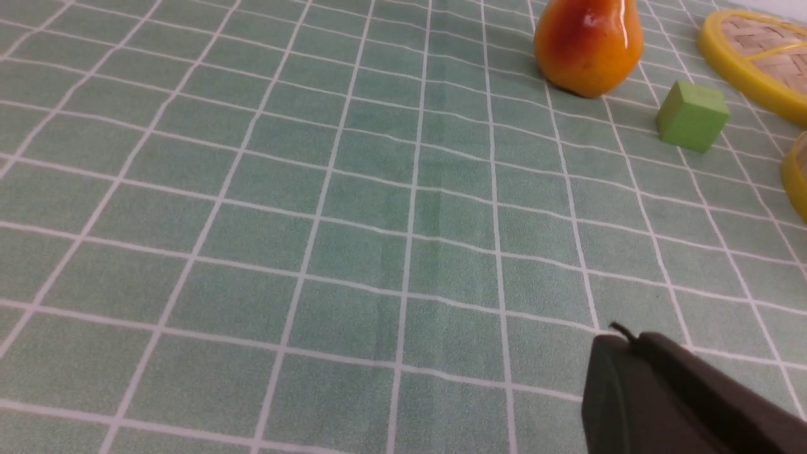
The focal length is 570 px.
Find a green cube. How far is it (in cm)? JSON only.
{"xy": [693, 115], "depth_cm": 39.9}
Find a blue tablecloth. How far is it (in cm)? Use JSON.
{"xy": [352, 251], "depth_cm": 27.6}
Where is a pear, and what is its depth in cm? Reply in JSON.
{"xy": [589, 45], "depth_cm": 39.8}
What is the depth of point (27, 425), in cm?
18.9
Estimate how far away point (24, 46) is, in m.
0.335
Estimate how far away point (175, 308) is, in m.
0.233
